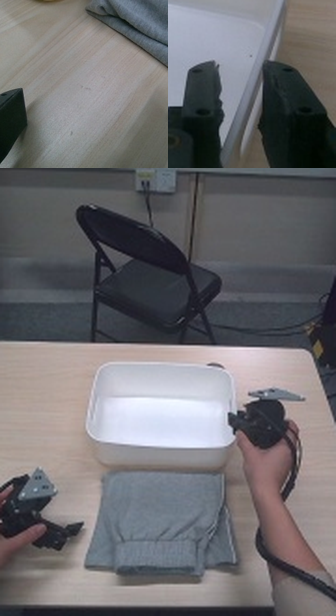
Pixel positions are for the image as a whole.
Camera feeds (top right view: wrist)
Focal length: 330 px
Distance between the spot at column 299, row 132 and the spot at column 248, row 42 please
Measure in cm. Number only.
15.7

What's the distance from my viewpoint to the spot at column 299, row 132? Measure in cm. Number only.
7.9

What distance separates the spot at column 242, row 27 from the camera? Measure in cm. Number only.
23.7

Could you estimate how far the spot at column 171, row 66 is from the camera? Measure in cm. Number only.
21.7

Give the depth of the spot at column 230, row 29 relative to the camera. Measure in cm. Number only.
23.6

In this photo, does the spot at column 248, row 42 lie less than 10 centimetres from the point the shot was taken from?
No.

